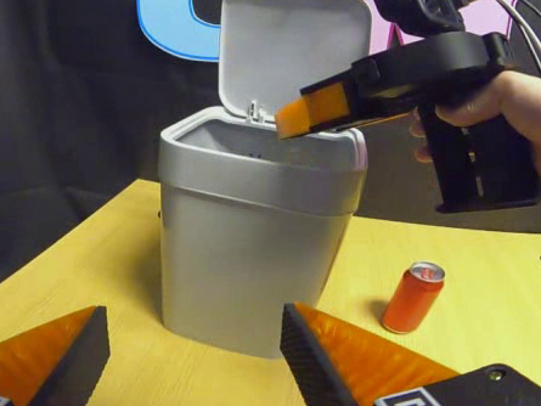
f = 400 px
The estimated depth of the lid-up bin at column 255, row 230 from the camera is 375 millimetres.
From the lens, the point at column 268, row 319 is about 438 millimetres away.
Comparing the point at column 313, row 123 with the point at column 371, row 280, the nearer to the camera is the point at column 313, row 123.
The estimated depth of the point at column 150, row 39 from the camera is 654 millimetres.
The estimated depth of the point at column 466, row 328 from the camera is 556 millimetres.
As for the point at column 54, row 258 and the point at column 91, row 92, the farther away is the point at column 91, row 92.
